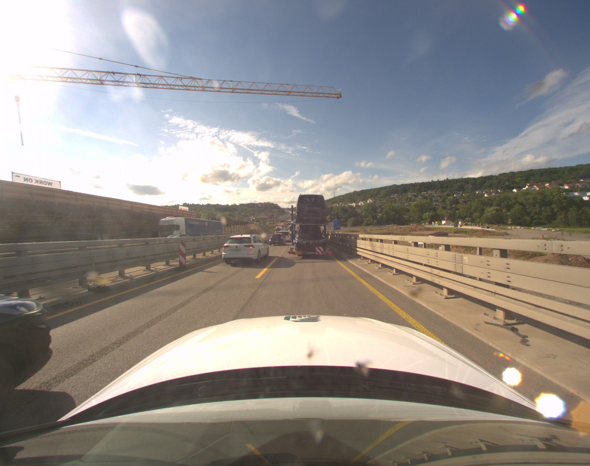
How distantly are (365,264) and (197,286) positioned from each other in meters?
6.87

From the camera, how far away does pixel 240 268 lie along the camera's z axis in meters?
9.78

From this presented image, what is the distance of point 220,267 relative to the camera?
10201mm

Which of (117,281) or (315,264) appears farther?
(315,264)

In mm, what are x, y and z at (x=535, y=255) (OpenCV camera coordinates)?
(39200, 3877, 36654)

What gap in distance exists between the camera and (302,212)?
13.2 meters

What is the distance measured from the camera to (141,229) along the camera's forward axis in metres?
34.4

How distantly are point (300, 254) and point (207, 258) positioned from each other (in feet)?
18.1

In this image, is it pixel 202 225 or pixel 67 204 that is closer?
pixel 67 204

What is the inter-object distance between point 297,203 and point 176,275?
7349 millimetres

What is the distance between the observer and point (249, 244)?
10341mm

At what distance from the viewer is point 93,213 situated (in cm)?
2549

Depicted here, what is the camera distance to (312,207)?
517 inches

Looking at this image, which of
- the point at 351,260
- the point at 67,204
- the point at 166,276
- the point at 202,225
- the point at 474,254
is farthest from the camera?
the point at 202,225

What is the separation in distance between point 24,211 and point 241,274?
87.8 ft

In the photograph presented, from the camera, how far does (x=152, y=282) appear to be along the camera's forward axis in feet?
23.4

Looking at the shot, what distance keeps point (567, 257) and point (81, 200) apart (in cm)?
6199

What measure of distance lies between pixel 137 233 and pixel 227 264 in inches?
1304

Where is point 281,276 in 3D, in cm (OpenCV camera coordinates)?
(-62, 155, 768)

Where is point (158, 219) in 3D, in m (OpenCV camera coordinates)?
(-24.07, -2.07, 37.71)

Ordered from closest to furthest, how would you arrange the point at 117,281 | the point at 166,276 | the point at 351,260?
the point at 117,281
the point at 166,276
the point at 351,260

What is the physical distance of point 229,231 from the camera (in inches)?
2730

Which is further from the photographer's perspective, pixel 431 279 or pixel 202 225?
pixel 202 225
